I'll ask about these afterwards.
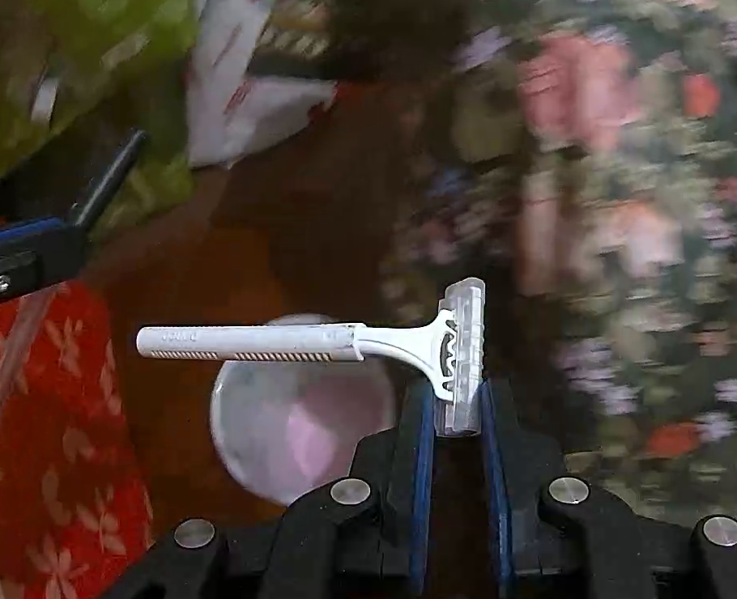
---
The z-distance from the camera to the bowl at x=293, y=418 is 64.3 cm.
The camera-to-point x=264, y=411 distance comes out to 61.2 cm.
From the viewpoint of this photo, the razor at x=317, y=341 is 13.6 cm away.
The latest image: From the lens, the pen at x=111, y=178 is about 16.1 cm away.
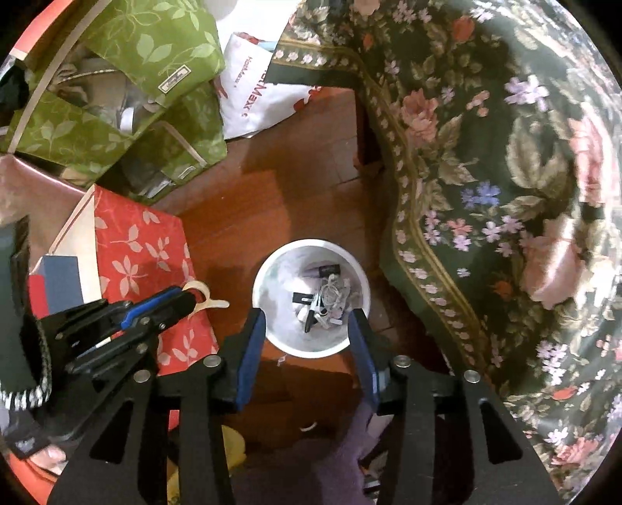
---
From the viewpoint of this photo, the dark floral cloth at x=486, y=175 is 10.3 cm away.
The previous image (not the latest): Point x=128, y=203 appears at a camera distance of 78.4 cm.
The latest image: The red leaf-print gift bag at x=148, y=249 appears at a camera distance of 47.2 cm.
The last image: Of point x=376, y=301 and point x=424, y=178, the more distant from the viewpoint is point x=376, y=301.
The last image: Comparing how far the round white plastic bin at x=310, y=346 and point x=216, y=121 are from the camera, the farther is point x=216, y=121.
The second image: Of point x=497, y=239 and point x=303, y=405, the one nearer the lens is point x=497, y=239.
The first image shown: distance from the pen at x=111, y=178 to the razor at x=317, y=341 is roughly 10.0 cm
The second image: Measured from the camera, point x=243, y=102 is 54.0 cm away.
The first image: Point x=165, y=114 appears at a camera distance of 73.6 cm.
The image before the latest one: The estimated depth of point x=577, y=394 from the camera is 20.5 cm.
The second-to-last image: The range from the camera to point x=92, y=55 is 45.2 cm.
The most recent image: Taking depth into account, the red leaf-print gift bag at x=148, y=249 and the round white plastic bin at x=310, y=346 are 41.6 cm apart.
